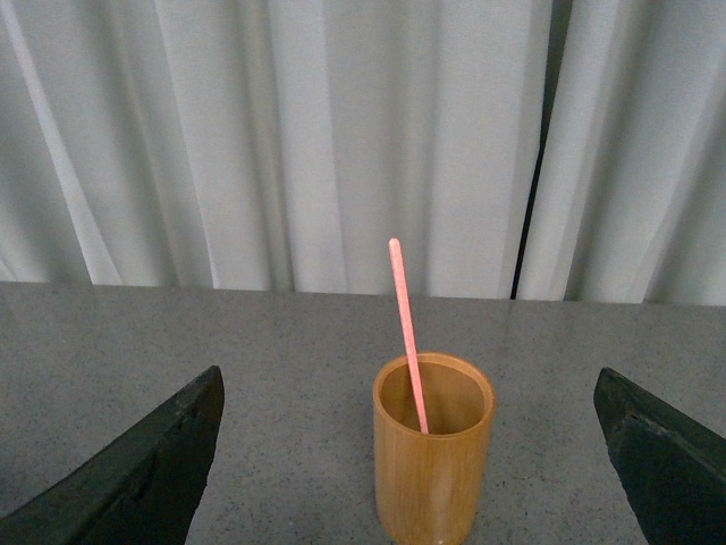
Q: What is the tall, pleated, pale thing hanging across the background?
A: It is a curtain.
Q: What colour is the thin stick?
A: Pink
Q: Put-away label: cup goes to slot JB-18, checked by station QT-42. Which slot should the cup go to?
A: The cup should go to slot JB-18.
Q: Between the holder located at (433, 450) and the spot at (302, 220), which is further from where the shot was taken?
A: spot at (302, 220)
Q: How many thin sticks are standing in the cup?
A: There is one stick in the cup.
